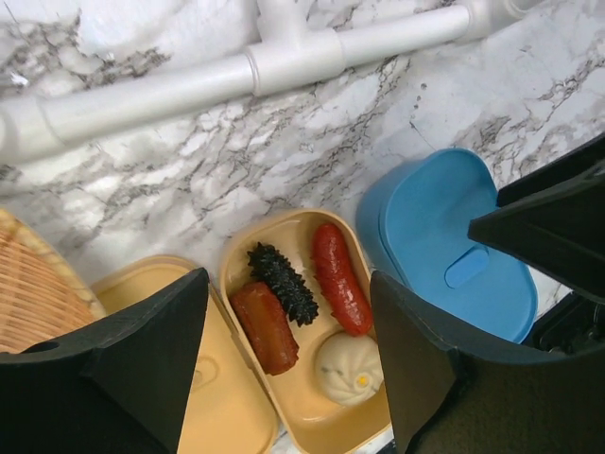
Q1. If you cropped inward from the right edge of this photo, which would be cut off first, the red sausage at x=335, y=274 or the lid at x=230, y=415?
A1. the red sausage

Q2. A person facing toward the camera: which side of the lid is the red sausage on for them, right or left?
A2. left

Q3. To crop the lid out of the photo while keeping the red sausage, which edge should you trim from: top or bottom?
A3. bottom

